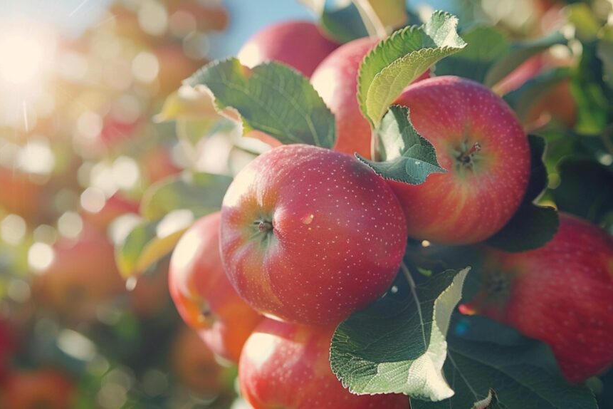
Relative to the camera, the ripe red apple seen at [310, 234] sits at a depth of 341 mm.
Seen from the camera, the green leaf seen at [269, 100] lies at a depth of 387 mm.
The green leaf seen at [269, 100] lies at a distance from the ripe red apple seen at [310, 234] of about 75 mm.
Along the camera's viewing axis, the spot at [591, 167] is 427 mm out.
Looking through the camera, the spot at [449, 215] is about 359 mm away.
Seen from the camera, the spot at [592, 259] lies at a depth of 389 mm.
Along the camera's viewing axis, the spot at [297, 110] is 383 mm out.
